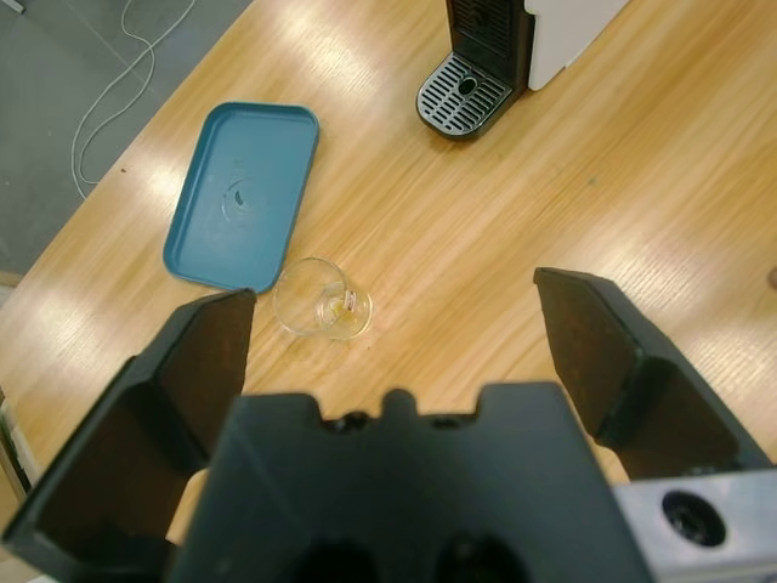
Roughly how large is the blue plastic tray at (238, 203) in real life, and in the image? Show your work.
Physical size: about 23.8 cm
Edge pixels: (214, 284), (268, 104)
Size in pixels = sqrt((268 - 214)^2 + (284 - 104)^2) = 188 px
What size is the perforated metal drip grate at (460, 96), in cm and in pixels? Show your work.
Physical size: about 7.1 cm
Edge pixels: (436, 127), (480, 72)
Size in pixels = sqrt((480 - 436)^2 + (127 - 72)^2) = 70 px
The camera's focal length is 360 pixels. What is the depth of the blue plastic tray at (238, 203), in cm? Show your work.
Distance from the camera = focal length * physical size / size in pixels = 360 * 23.8 / 188 = 45.6 cm
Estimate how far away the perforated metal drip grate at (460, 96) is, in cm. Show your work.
Distance from the camera = focal length * physical size / size in pixels = 360 * 7.1 / 70 = 36.5 cm
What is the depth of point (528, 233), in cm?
36.0
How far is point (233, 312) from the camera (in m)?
0.105
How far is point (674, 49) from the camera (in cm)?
34.7
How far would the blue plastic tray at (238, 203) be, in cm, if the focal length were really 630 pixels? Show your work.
Distance from the camera = focal length * physical size / size in pixels = 630 * 23.8 / 188 = 79.8 cm
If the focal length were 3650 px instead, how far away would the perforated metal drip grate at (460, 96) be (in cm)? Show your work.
Distance from the camera = focal length * physical size / size in pixels = 3650 * 7.1 / 70 = 370.2 cm
